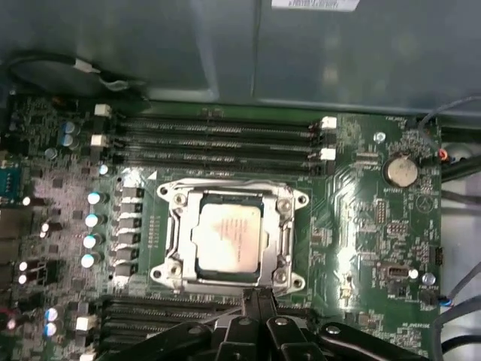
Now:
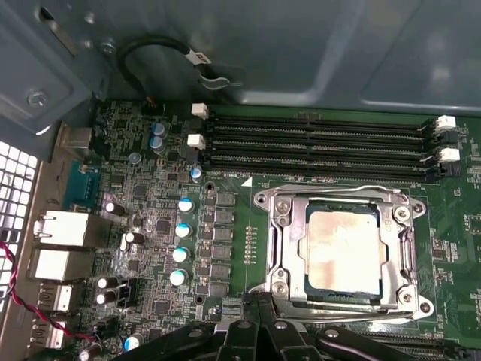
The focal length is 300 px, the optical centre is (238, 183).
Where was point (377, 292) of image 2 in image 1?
[256, 272]
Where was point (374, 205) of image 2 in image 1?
[261, 198]
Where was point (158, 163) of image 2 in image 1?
[73, 158]
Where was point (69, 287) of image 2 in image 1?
out of view
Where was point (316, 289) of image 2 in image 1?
[205, 270]
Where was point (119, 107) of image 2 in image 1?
[34, 103]
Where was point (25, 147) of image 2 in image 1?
out of view
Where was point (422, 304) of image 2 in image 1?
[296, 281]
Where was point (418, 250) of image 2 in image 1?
[299, 236]
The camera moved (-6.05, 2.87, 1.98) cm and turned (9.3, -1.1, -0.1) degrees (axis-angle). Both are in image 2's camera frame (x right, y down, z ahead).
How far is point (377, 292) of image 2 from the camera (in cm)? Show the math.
In image 1: (256, 272)
Lens distortion: small
Corrected for the turn = (256, 272) rotated by (-9.3, 1.1, 0.1) degrees = (263, 328)
Disparity in x = 263 − 377 = -114 px
Pixels from centre = 263 − 238 = 25 px
Depth = (focal length × move right − pixels from centre × move ahead) ÷ disparity = (300 × (-6.05) − 25 × 1.98) ÷ (-114) = (-1815 − 49.5) ÷ (-114) = -1864.5 ÷ (-114) = 16.4 cm
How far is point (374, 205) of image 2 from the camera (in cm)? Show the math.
In image 1: (261, 198)
Lens distortion: small
Corrected for the turn = (261, 198) rotated by (-9.3, 1.1, 0.1) degrees = (267, 248)
Disparity in x = 267 − 374 = -107 px
Pixels from centre = 267 − 238 = 29 px
Depth = (focal length × move right − pixels from centre × move ahead) ÷ disparity = (300 × (-6.05) − 29 × 1.98) ÷ (-107) = (-1815 − 57.42) ÷ (-107) = -1872.42 ÷ (-107) = 17.5 cm
